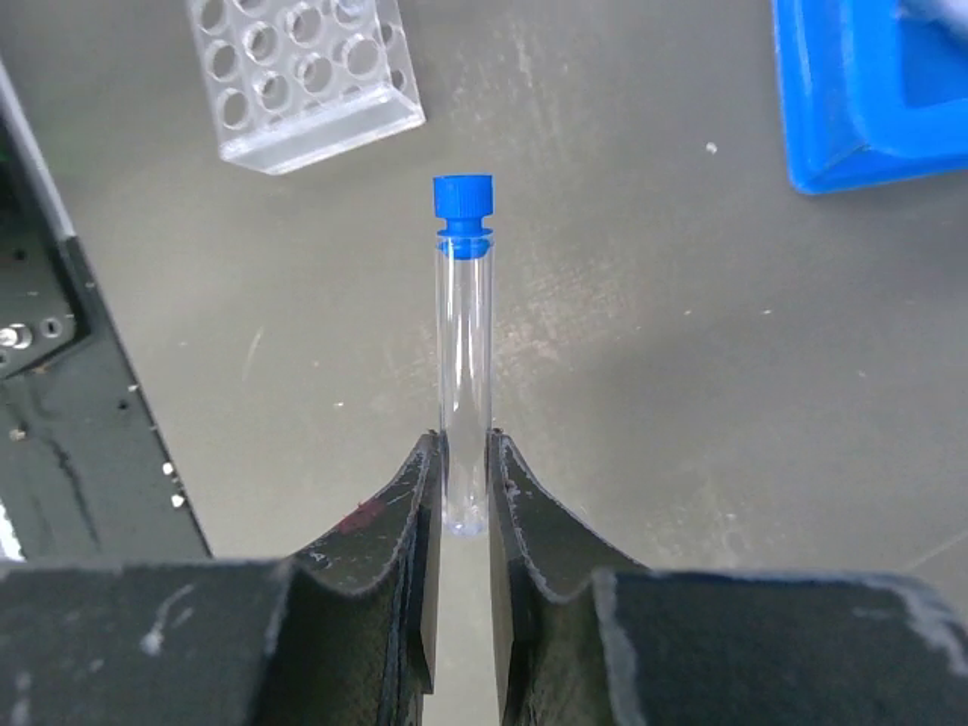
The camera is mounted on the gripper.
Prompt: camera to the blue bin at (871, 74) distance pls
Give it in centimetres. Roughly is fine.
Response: About 13cm from the camera.

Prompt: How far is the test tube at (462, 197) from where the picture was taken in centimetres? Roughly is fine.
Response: That's 12cm.

